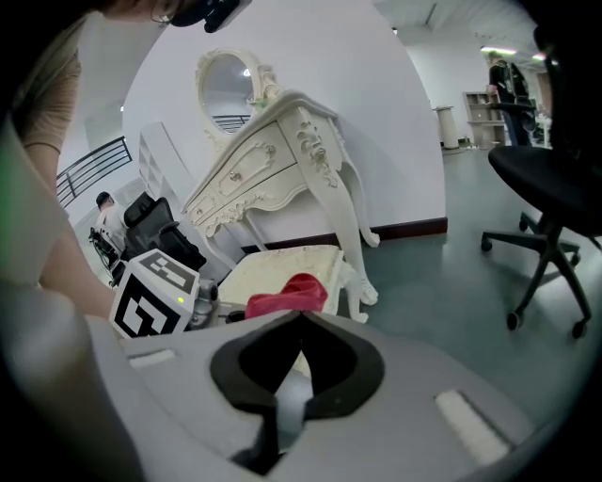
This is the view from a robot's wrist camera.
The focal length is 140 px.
**Find the vanity and give the pixel.**
(273, 159)

**Find any seat. Give the pixel, then the depth in cm.**
(282, 267), 32.2 centimeters

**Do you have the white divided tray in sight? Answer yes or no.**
No

